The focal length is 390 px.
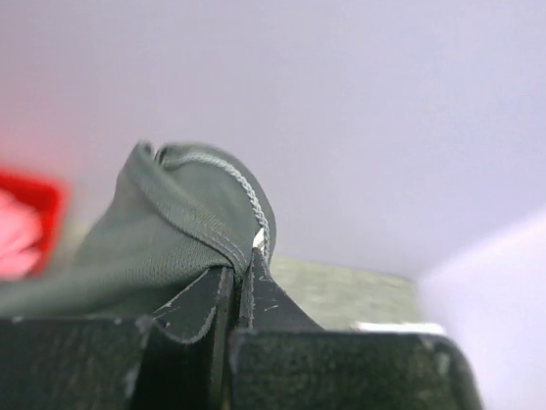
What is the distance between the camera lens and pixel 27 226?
1.738ft

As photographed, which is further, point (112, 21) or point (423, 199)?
point (423, 199)

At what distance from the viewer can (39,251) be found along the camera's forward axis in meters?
0.49

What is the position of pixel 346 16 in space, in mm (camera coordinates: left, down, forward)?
(-78, -200, 410)

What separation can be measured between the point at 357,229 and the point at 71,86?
1.875ft

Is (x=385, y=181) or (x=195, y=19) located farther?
(x=385, y=181)

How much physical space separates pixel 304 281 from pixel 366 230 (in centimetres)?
16.9

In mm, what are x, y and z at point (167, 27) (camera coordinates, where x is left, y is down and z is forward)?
(109, -183, 391)

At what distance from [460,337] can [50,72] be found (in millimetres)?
974

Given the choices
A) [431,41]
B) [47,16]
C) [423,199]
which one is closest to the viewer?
[47,16]

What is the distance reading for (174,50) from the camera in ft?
1.35

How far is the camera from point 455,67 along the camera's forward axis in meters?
0.49

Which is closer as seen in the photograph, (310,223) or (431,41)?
(431,41)

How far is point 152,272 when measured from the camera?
0.13 m

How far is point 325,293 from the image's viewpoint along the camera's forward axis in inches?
33.31

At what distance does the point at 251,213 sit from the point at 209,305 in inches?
2.76

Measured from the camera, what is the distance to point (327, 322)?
80.3 centimetres

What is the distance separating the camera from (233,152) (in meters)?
0.56

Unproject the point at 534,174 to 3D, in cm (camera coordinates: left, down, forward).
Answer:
(-48.1, -5.7, 71.5)

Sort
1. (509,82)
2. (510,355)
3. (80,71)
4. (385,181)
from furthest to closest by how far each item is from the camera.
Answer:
(510,355), (385,181), (509,82), (80,71)

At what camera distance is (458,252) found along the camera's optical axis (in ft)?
3.12

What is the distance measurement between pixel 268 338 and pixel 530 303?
0.97 meters

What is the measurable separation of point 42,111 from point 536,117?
2.258 ft
